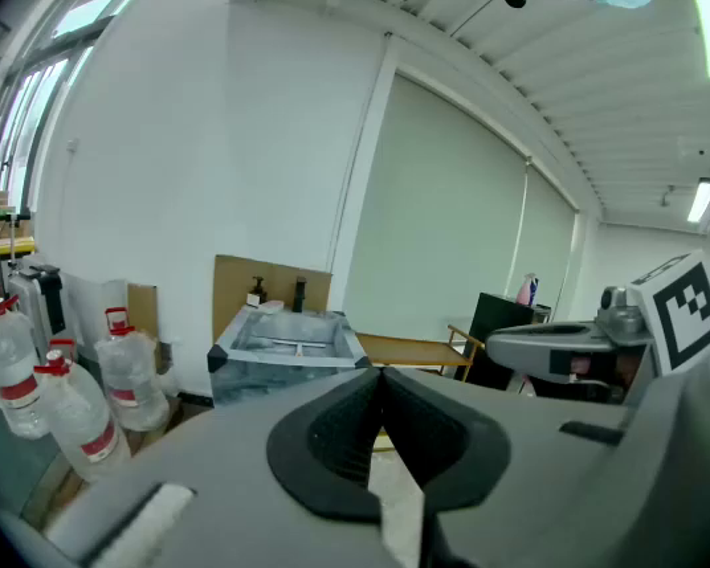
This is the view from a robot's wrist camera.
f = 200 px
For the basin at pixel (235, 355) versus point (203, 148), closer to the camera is the basin at pixel (235, 355).
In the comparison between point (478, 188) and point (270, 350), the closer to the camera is point (270, 350).
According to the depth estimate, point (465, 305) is 163.6cm from the camera.
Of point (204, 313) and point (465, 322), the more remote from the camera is point (465, 322).
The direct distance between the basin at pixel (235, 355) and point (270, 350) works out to 30.5cm.
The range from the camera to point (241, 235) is 92.2cm.
